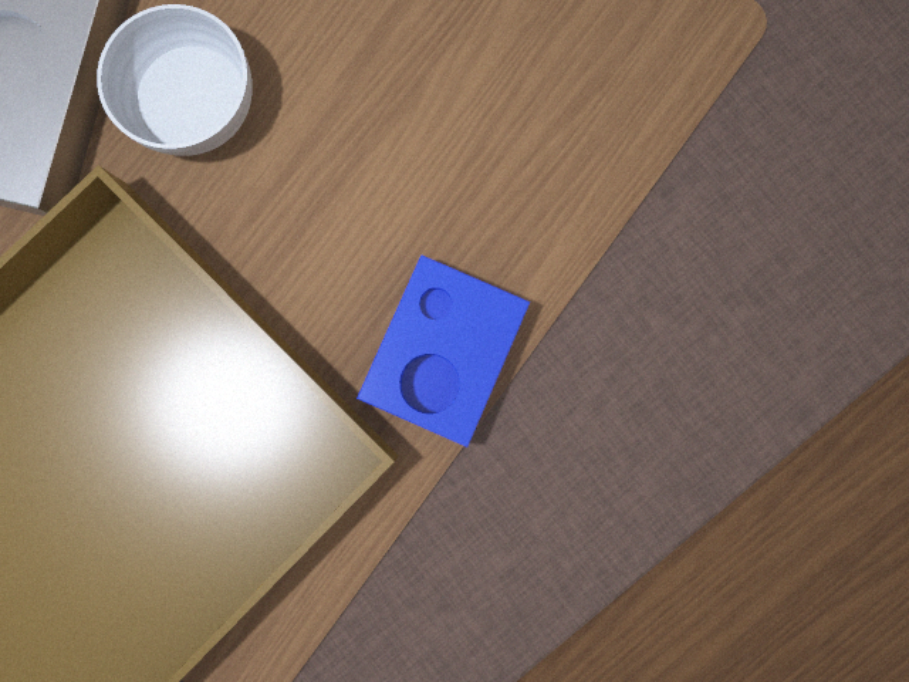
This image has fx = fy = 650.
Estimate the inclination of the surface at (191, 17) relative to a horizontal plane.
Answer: 84 degrees
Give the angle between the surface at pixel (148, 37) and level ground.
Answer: 74 degrees
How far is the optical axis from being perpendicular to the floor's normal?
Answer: 85 degrees
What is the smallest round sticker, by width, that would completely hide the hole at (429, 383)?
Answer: 0.024 metres
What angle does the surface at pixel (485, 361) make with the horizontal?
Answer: 0 degrees
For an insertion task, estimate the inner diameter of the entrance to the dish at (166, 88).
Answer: 0.057 metres
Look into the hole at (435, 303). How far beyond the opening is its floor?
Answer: 0.006 metres
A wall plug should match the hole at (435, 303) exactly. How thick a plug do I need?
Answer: 0.013 metres
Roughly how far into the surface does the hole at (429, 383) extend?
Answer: 0.012 metres
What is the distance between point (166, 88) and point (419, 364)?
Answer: 0.161 metres
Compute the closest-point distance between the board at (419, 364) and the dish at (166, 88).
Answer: 0.092 metres
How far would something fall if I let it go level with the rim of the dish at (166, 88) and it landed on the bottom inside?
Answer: 0.019 metres
